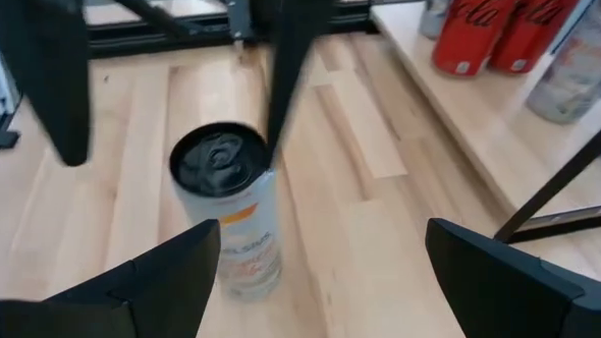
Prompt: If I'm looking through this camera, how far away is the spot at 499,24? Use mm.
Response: 356

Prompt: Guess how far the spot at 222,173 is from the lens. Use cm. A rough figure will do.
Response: 17

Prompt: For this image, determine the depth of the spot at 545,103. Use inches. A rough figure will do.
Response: 14

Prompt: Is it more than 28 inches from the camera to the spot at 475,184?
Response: Nope

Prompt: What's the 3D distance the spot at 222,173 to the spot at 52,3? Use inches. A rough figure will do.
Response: 4

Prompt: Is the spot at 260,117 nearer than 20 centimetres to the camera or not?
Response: Nope

